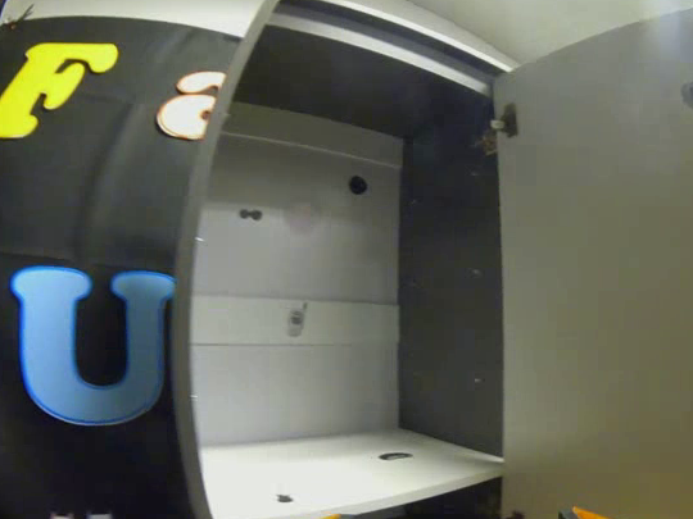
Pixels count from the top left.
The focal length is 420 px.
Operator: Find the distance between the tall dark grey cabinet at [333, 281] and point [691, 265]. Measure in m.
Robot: 0.525 m
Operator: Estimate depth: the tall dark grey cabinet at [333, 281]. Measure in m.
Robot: 0.680 m
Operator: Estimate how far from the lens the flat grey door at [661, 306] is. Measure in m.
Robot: 0.280 m
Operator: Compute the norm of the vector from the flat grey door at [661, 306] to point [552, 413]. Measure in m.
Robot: 0.182 m
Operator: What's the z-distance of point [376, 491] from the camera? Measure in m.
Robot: 0.355 m
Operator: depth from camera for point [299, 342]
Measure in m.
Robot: 0.634 m
